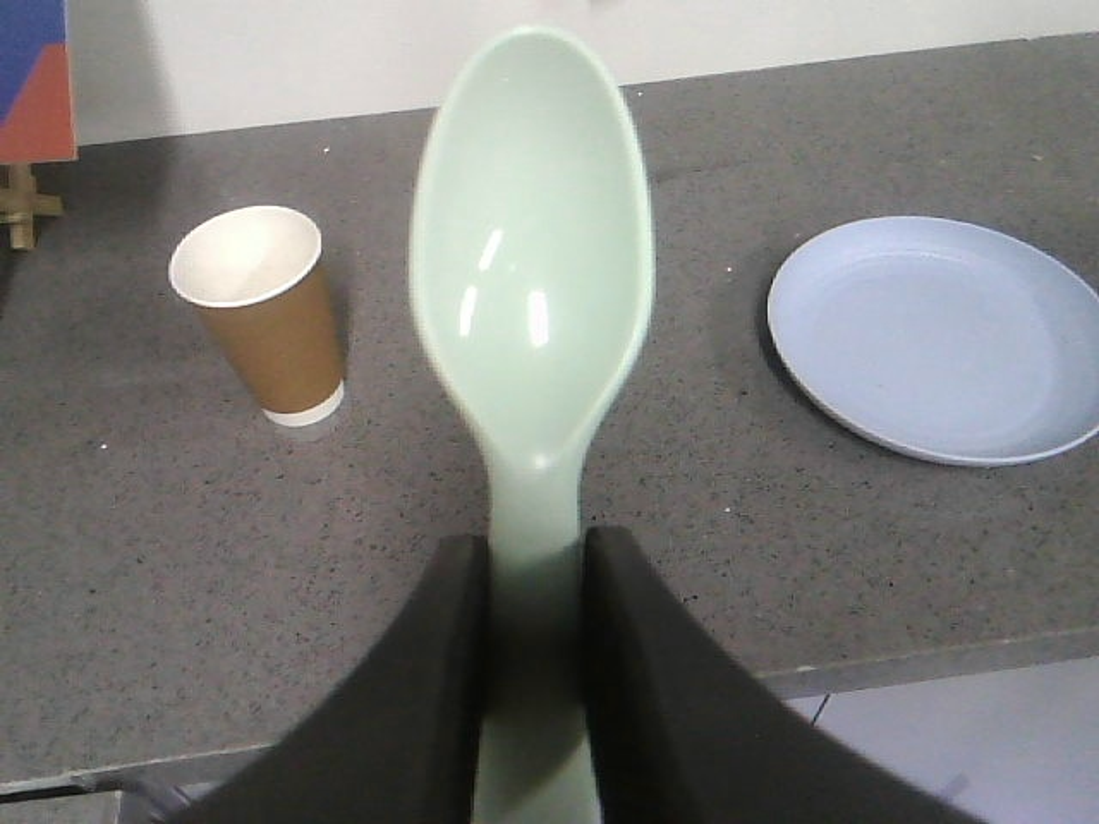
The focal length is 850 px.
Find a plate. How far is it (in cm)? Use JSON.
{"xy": [940, 335], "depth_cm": 59.3}
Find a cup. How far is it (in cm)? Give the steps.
Pixel: (246, 266)
Opposite edges: (216, 217), (343, 392)
Size in the image = √((343 - 216)² + (392 - 217)²) = 216 px
Actual size ≈ 14.1 cm
Distance from the camera = focal length · actual size / size in the image = 850 · 14.1 / 216 = 55.5 cm
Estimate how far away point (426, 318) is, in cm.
13.5
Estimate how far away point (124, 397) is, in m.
0.607
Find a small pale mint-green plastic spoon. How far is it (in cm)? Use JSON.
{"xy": [533, 224], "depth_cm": 14.5}
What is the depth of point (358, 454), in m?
0.562
